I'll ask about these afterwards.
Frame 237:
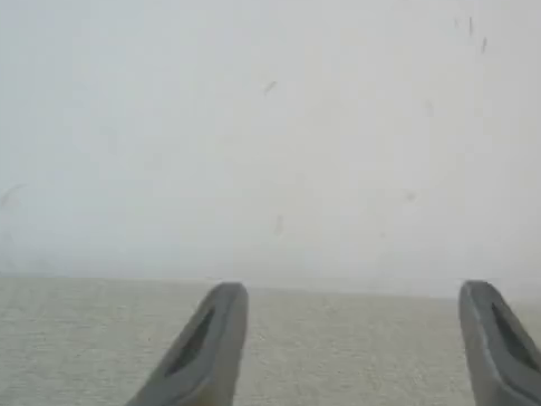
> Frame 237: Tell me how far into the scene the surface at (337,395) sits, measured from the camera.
12 in.
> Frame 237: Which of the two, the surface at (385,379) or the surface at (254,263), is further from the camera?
The surface at (254,263).
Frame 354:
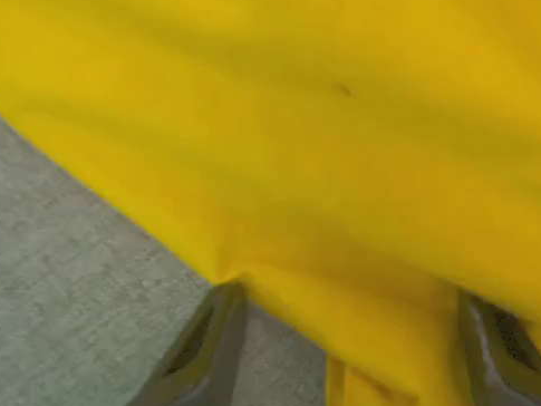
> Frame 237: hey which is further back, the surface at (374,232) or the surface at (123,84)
The surface at (374,232).
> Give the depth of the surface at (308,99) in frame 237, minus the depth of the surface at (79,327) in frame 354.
15 in.
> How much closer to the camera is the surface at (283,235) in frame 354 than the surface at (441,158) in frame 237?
17 in.
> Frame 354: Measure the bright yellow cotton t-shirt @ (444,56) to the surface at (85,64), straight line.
2 in.
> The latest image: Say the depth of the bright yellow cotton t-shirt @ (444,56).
3 in.
